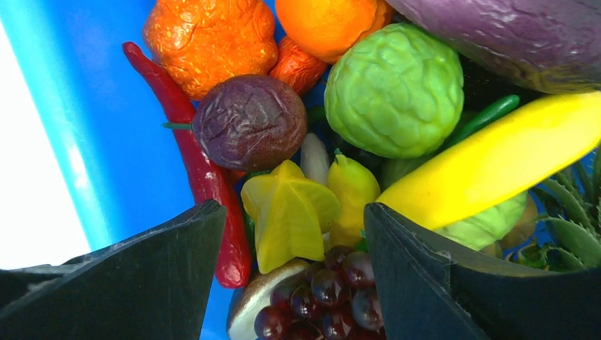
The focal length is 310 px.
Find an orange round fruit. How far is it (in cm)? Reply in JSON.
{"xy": [326, 25], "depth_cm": 16.6}
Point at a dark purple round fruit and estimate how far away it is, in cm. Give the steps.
Location: (272, 321)
Edge pixels: (254, 323), (290, 323)
Apparent size = 290 - 254 = 36 px
Physical size ~ 2.1 cm
Distance from the camera = focal length * physical size / apparent size = 310 * 2.1 / 36 = 18.1 cm
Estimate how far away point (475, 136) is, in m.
0.151
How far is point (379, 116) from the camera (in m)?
0.145
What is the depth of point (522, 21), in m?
0.118
